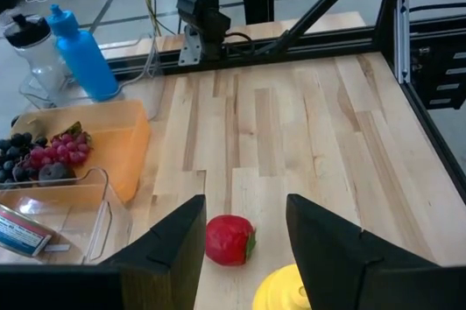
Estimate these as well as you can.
the red strawberry relative to the jaws, all three axes please
(1) left 1 mm, then down 151 mm, then forward 197 mm
(2) left 1 mm, then up 151 mm, then forward 197 mm
1
